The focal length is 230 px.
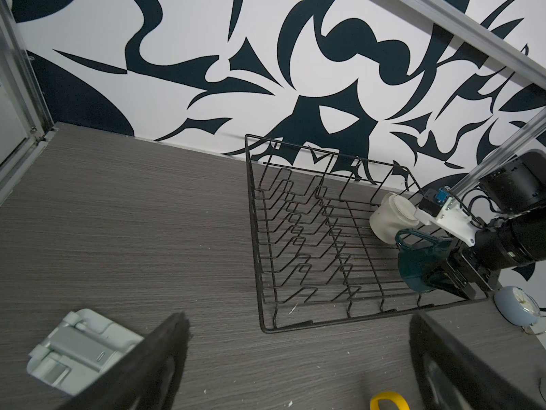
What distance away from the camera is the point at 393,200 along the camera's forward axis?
501 mm

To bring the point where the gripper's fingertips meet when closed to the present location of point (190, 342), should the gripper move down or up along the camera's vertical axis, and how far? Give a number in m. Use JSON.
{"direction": "down", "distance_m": 0.128}

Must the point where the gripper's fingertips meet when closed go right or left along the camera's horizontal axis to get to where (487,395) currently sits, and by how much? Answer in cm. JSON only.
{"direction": "right", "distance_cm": 3.9}

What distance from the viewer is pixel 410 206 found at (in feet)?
1.673

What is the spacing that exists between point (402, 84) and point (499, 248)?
0.393 meters

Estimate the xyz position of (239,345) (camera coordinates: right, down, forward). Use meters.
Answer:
(-0.046, 0.191, 0.346)

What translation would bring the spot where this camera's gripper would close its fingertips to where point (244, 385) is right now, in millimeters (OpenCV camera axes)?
(-46, 179, 226)

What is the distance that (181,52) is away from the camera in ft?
1.424

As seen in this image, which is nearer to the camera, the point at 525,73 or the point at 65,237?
the point at 65,237

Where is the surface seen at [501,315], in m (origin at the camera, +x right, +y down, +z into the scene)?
(0.589, 0.268, 0.537)

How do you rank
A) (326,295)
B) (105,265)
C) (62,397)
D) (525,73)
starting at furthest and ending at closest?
(525,73) → (326,295) → (105,265) → (62,397)

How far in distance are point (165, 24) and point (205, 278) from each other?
407 mm

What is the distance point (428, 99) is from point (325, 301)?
1.735 feet

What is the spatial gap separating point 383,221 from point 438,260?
0.168 m

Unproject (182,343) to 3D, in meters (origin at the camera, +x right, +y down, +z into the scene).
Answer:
(-0.037, 0.054, 0.104)

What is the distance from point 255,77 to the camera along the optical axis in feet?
1.554

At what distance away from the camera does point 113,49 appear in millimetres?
424

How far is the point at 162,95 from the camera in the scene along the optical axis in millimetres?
487

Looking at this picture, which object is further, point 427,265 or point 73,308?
point 427,265

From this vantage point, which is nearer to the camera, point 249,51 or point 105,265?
point 105,265

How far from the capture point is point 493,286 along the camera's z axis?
296 millimetres

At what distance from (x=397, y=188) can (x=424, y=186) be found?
118 mm

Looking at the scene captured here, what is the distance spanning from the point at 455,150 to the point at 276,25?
658mm

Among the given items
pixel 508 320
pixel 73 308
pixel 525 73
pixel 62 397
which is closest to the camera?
pixel 62 397

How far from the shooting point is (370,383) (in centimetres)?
36.4

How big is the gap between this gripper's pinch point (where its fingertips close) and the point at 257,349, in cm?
29.8

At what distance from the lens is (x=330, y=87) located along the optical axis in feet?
1.646
